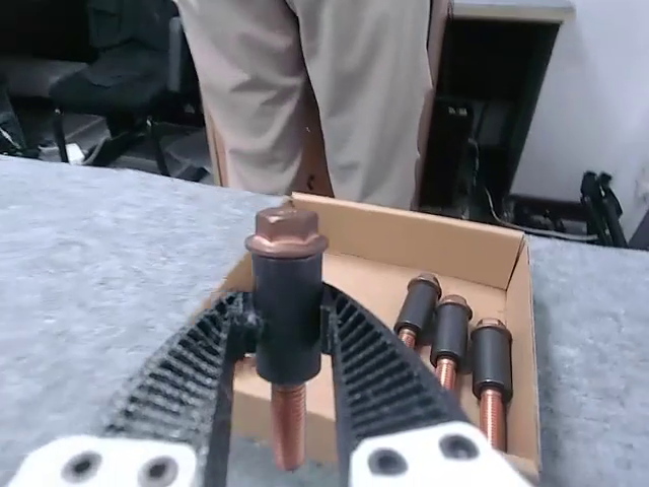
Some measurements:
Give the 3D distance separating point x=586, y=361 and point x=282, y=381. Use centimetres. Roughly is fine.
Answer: 19 centimeters or so.
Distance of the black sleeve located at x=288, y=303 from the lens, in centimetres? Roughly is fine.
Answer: Approximately 12 centimeters.
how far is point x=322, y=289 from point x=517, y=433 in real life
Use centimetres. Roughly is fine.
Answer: Roughly 12 centimeters.
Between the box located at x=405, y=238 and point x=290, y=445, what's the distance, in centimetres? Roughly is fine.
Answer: 18 centimeters
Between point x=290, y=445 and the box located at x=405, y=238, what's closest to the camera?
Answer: Closer: point x=290, y=445
